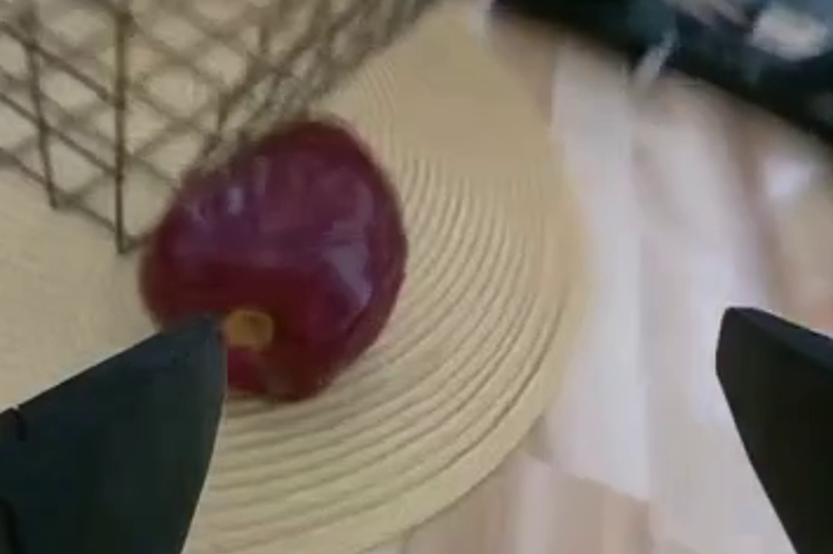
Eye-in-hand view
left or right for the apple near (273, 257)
left
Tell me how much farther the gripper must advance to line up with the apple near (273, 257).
2.9 inches
